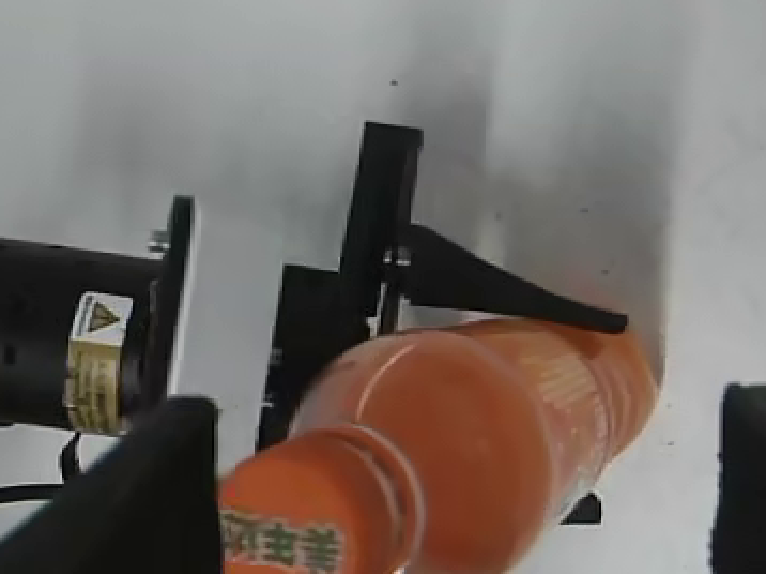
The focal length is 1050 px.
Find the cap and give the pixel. column 300, row 536
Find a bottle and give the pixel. column 497, row 423
